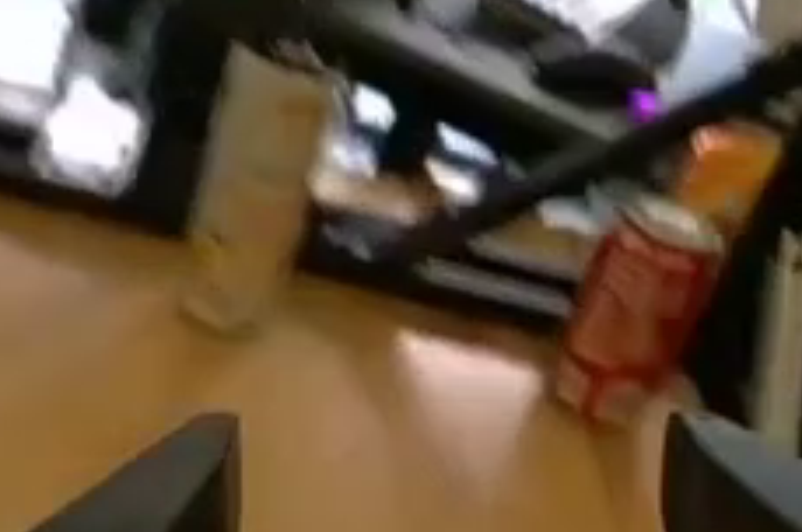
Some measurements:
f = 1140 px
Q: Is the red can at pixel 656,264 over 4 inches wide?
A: no
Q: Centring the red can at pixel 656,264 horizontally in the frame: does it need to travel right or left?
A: left
